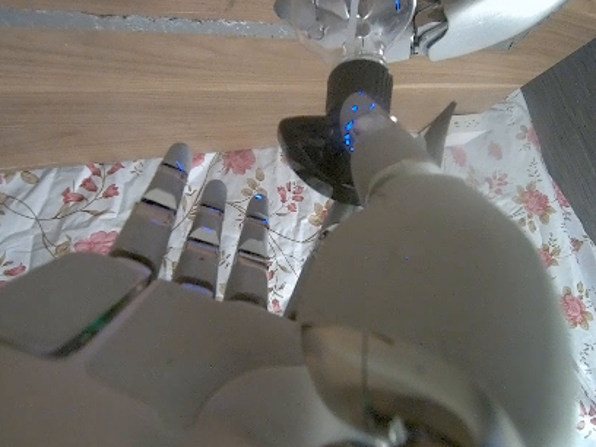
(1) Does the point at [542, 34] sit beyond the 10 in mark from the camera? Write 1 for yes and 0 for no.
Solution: 1
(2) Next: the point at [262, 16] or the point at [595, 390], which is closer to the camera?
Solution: point at [262, 16]
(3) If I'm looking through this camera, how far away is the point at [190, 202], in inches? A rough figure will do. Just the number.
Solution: 21
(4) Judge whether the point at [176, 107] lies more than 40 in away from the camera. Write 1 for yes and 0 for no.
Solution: 0
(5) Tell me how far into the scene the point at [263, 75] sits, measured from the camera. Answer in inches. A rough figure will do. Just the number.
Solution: 17
